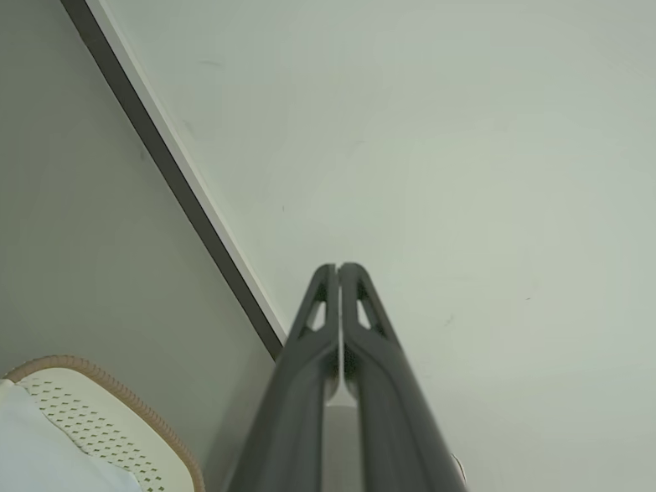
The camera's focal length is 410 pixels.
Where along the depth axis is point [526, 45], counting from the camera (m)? 0.591 m from the camera.
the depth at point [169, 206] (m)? Approximately 0.786 m.
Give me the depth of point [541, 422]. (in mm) Estimated at 999 mm.
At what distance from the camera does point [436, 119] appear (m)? Looks like 0.666 m.
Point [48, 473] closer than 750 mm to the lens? yep
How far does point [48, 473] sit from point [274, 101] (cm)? I get 59.0 cm.
